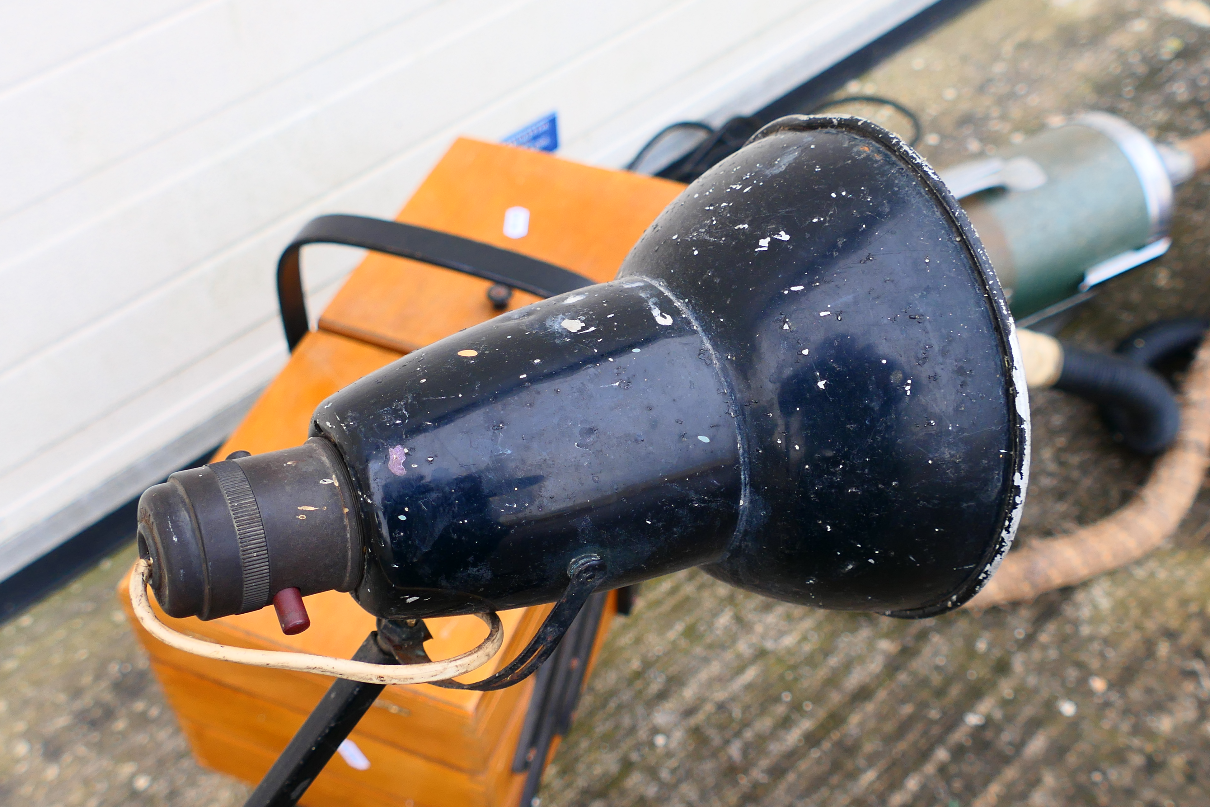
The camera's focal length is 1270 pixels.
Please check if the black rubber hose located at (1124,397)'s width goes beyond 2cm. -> Yes.
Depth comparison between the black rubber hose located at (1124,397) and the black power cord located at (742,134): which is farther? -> The black power cord.
